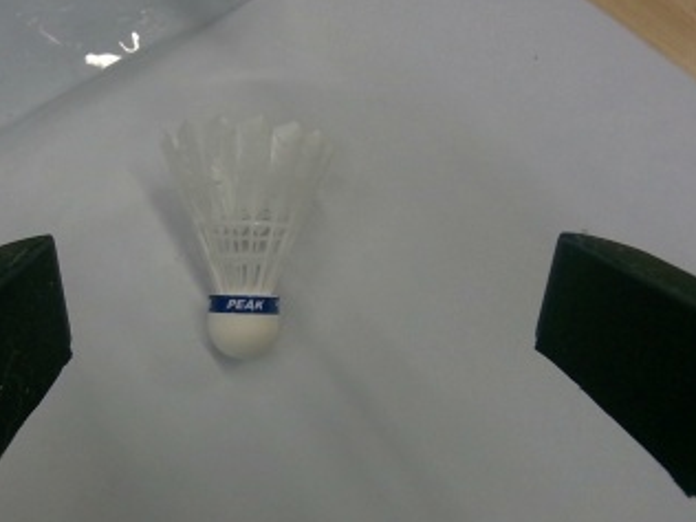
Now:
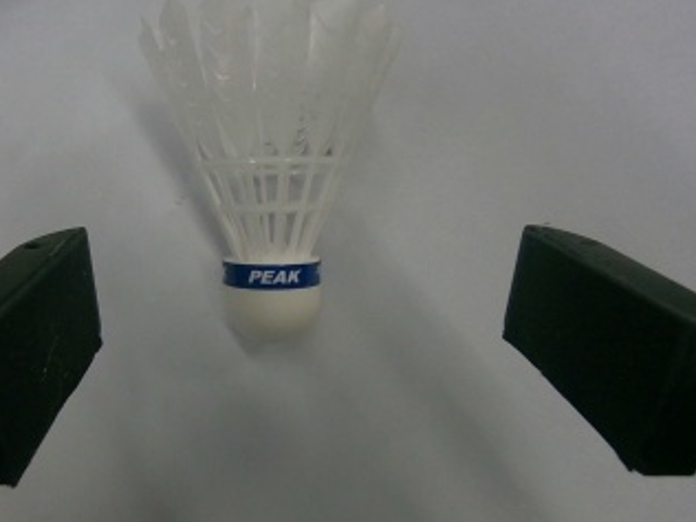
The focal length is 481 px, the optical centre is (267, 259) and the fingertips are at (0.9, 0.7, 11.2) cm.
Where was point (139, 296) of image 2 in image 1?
[142, 325]
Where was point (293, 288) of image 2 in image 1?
[259, 313]
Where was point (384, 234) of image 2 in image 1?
[328, 285]
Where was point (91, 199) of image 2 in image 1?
[110, 253]
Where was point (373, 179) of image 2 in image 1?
[320, 245]
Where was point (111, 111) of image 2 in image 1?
[131, 192]
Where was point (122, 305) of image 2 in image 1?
[127, 332]
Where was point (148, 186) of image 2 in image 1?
[154, 245]
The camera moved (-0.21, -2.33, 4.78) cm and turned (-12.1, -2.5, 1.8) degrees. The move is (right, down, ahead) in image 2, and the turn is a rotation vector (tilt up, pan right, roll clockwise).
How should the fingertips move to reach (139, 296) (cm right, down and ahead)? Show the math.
In image 1: (142, 325)
Lens distortion: small
With the camera's turn undone = (142, 325) rotated by (12.1, 2.5, -1.8) degrees = (166, 226)
Shift in y = 226 - 296 = -70 px
Pixels from centre = 226 - 259 = -33 px
Depth = (focal length * move down - pixels from centre * move ahead) / shift = (481 * (-2.33) - (-33) * 4.78) / (-70) = (-1120.73 - (-157.74)) / (-70) = -962.99 / (-70) = 13.8 cm
Right of the camera = (x - centre x) * depth / focal length = (139 - 267) * 13.8 / 481 = -3.7 cm
Down from the camera = (y - centre y) * depth / focal length = (296 - 259) * 13.8 / 481 = 1.1 cm
Offset = (right, down, depth) - fingertips = (-3.7, 1.1, 13.8) - (0.9, 0.7, 11.2) = (-4.6, 0.4, 2.6) cm
Between the fingers? no
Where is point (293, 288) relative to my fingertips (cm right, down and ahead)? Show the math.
In image 1: (259, 313)
Lens distortion: small
With the camera's turn undone = (259, 313) rotated by (12.1, 2.5, -1.8) degrees = (280, 211)
Shift in y = 211 - 288 = -77 px
Pixels from centre = 211 - 259 = -48 px
Depth = (focal length * move down - pixels from centre * move ahead) / shift = (481 * (-2.33) - (-48) * 4.78) / (-77) = (-1120.73 - (-229.44)) / (-77) = -891.29 / (-77) = 11.6 cm
Right of the camera = (x - centre x) * depth / focal length = (293 - 267) * 11.6 / 481 = 0.6 cm
Down from the camera = (y - centre y) * depth / focal length = (288 - 259) * 11.6 / 481 = 0.7 cm
Offset = (right, down, depth) - fingertips = (0.6, 0.7, 11.6) - (0.9, 0.7, 11.2) = (-0.3, 0.0, 0.4) cm
Between the fingers? yes
